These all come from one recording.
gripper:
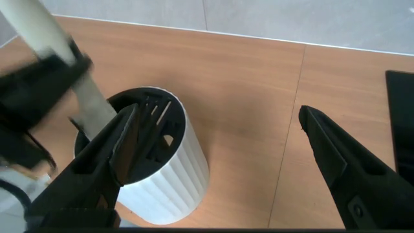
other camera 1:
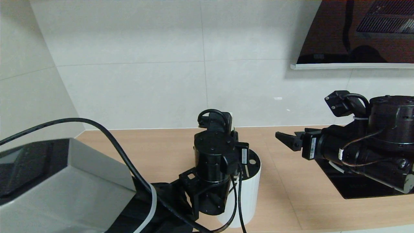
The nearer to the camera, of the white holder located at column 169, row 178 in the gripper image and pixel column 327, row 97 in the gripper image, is the white holder located at column 169, row 178 in the gripper image.
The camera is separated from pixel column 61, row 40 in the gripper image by 8 in.
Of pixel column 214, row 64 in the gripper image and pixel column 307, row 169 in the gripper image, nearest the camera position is pixel column 307, row 169 in the gripper image.
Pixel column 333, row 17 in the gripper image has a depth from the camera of 21 in.
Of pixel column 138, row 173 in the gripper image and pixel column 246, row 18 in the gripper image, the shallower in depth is pixel column 138, row 173 in the gripper image.
